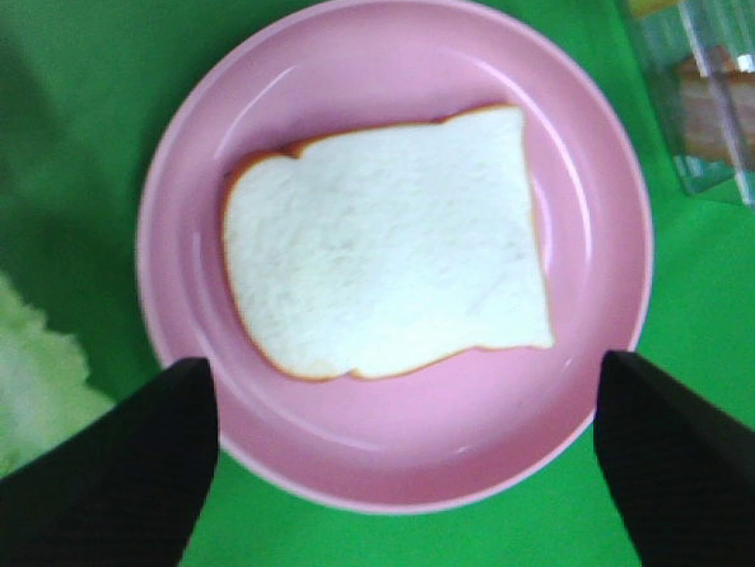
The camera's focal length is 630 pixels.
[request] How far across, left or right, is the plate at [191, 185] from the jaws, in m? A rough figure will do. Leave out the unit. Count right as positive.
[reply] -0.08
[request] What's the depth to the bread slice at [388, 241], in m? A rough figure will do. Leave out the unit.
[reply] 0.24
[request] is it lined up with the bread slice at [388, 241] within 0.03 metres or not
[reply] Yes.
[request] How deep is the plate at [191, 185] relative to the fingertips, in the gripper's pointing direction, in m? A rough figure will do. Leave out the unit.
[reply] 0.12
